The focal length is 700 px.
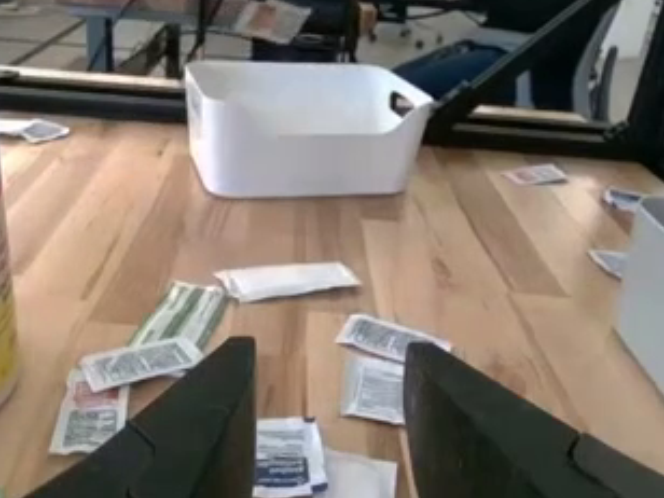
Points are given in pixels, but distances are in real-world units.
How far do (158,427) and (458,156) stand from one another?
682 millimetres

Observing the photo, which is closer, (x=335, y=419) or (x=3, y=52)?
(x=335, y=419)

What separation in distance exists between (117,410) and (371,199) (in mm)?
329

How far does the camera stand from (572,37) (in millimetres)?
718

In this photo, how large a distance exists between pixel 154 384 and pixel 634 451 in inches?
9.42

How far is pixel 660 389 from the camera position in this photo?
0.39 metres

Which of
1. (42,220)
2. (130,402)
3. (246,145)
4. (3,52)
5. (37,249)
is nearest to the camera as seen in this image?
(130,402)

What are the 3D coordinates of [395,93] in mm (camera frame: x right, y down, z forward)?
(59, -147, 671)

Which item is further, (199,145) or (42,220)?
(199,145)

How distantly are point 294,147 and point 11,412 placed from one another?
31.3 cm

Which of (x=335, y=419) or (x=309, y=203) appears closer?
(x=335, y=419)

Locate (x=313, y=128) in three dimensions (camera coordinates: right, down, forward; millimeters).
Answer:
(-20, -119, 693)

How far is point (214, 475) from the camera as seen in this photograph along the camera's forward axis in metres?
0.07

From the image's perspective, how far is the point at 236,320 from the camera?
412 mm

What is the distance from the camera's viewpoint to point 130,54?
7.929 feet

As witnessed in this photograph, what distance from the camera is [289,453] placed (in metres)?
0.32

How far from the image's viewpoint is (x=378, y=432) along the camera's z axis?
338 millimetres

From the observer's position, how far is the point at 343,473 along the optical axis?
12.23 inches

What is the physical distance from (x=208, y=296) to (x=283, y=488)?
16.4 centimetres

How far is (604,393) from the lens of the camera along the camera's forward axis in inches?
15.31

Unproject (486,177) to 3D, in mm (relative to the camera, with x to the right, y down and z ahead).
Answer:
(146, -68, 681)

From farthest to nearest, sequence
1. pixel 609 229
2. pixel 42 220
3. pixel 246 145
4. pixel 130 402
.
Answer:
1. pixel 609 229
2. pixel 246 145
3. pixel 42 220
4. pixel 130 402

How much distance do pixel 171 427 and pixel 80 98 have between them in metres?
0.75
